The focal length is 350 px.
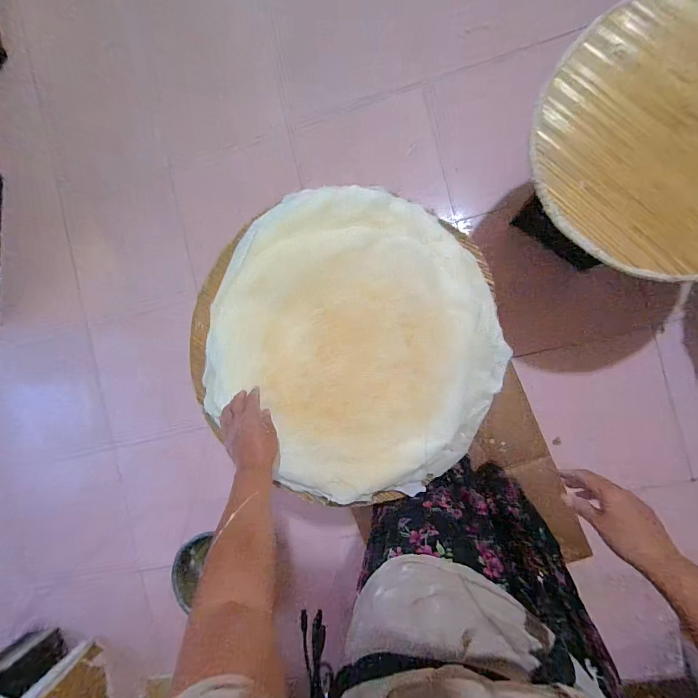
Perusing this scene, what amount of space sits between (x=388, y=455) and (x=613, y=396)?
39.82 inches

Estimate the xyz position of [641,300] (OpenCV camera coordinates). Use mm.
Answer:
(933, -155, 1116)

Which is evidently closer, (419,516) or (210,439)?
(419,516)

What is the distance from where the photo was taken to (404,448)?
0.67 metres

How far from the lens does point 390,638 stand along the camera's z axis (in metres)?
0.43

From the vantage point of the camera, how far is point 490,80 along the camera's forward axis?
1.05m

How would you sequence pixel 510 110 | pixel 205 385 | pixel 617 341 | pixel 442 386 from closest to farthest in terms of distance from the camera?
pixel 442 386, pixel 205 385, pixel 510 110, pixel 617 341

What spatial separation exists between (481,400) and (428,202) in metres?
0.88

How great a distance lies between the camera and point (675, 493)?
1.15 meters

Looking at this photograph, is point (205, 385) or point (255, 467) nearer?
point (255, 467)

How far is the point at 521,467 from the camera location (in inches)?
44.98

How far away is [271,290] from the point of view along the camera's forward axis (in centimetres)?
67.7

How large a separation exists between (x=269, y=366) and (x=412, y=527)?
1.308 feet

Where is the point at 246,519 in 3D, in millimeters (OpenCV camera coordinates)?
(-134, 223, 458)

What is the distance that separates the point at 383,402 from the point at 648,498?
1187 mm

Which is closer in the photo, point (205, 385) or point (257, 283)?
point (257, 283)

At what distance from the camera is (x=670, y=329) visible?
1100 millimetres

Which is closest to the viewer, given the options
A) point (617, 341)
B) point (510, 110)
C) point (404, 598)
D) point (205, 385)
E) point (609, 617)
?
point (404, 598)

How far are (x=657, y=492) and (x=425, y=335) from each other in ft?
3.86

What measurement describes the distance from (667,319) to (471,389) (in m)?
0.90

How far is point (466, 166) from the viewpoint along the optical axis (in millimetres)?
1182

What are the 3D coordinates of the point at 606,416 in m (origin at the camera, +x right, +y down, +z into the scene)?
(0.911, 0.239, 1.240)

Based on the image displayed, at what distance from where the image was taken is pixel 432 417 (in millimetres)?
662
